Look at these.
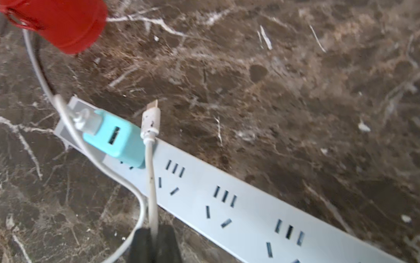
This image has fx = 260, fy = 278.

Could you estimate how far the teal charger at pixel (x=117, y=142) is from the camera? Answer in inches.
6.8 in
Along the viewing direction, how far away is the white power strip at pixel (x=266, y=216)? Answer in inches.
7.4 in
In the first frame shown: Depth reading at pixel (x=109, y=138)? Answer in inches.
6.9 in
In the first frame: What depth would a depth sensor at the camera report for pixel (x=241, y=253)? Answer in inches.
7.2 in
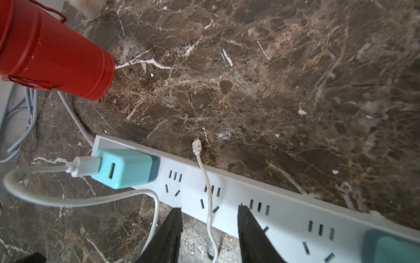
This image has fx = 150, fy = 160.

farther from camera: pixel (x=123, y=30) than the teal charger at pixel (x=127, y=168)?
yes
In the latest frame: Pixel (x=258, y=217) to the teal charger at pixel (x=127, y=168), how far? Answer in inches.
4.5 in
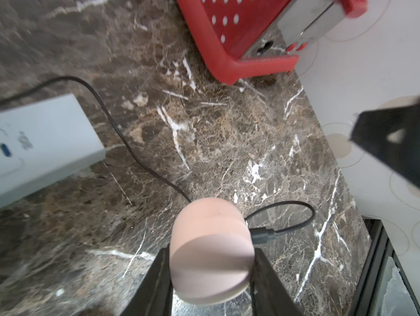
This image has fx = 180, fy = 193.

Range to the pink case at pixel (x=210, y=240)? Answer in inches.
2.9 in
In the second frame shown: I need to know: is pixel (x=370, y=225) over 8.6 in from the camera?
no
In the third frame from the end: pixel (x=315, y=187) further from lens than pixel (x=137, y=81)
no
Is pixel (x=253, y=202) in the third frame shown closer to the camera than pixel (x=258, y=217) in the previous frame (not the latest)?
no
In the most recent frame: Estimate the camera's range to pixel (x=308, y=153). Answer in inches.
12.2 in
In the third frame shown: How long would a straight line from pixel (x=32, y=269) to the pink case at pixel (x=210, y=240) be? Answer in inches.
5.3 in
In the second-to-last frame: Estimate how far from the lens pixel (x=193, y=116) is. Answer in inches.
7.4 in
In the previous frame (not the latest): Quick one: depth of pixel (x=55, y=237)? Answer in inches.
10.2 in
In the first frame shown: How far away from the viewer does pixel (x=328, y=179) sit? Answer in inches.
8.4 in
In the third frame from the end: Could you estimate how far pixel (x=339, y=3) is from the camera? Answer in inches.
9.7 in
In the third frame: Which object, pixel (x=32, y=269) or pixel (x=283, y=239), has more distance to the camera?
pixel (x=283, y=239)
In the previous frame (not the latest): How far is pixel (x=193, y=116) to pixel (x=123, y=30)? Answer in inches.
8.6 in
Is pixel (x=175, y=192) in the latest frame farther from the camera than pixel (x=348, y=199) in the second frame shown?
yes
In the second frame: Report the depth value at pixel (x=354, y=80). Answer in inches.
5.2 in
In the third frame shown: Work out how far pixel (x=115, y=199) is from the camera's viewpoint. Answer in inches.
6.0 in
